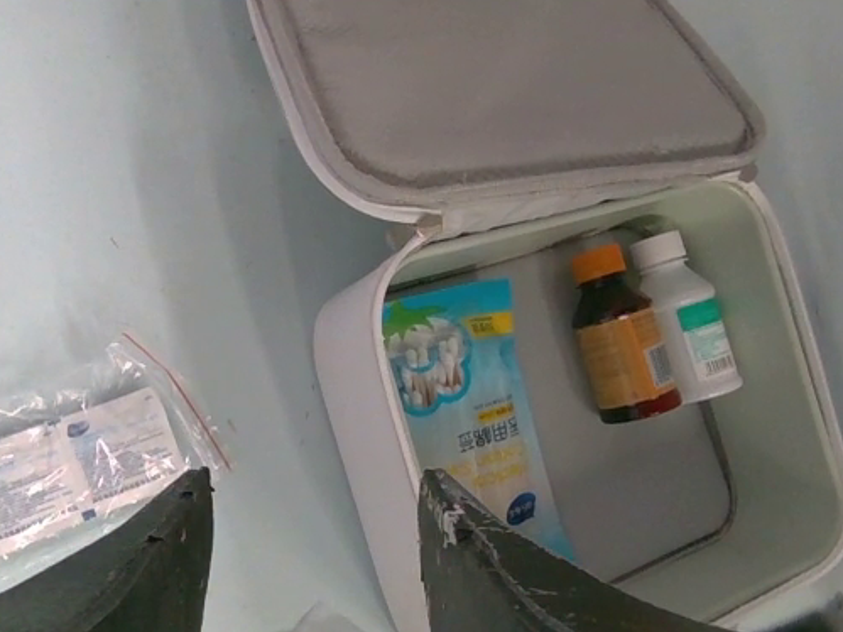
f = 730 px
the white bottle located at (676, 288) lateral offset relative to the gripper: Right: 20.8 cm.
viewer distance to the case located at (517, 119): 34.9 cm.
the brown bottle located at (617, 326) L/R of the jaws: Right.
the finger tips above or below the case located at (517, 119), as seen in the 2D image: Below.
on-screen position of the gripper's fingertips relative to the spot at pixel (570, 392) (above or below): Below.
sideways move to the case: Right: 9.7 cm.
